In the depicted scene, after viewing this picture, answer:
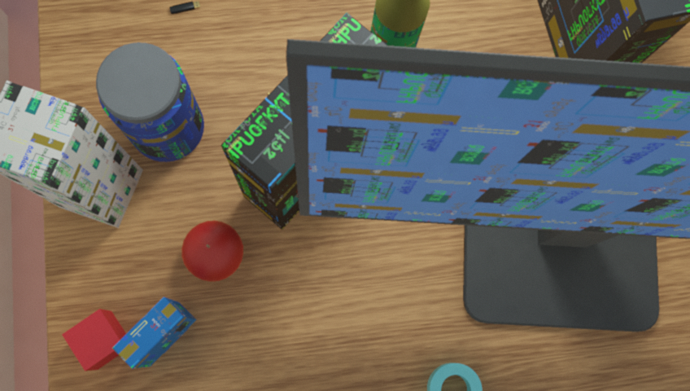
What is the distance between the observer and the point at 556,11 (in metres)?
0.83

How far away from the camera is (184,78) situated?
698 millimetres

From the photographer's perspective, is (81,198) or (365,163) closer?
(365,163)

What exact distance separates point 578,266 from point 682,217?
235 millimetres

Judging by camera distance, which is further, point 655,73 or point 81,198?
point 81,198

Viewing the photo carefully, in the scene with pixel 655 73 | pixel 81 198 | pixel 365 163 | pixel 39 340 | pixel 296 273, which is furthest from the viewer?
pixel 39 340

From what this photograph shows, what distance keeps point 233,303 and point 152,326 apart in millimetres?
112

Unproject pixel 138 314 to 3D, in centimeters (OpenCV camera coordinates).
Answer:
(-22.5, 13.0, 77.3)

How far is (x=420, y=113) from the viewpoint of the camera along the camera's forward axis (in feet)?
1.18

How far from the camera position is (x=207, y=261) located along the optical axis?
73.2cm

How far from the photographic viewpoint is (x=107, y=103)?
2.194 feet

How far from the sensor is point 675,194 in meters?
0.49

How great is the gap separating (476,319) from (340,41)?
34.7cm

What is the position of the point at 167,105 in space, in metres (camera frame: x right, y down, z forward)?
(-0.168, -0.085, 0.672)

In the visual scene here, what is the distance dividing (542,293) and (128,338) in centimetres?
44.1

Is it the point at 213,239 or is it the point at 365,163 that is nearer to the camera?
the point at 365,163

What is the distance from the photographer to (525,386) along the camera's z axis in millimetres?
776

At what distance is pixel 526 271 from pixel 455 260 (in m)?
0.08

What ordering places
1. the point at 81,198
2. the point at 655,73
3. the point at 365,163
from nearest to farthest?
the point at 655,73, the point at 365,163, the point at 81,198

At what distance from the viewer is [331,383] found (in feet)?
2.52

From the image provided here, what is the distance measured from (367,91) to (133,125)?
1.352 ft

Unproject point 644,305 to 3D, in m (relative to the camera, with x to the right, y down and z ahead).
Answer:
(0.333, 0.123, 0.790)

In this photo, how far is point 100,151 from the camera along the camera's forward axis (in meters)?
0.67
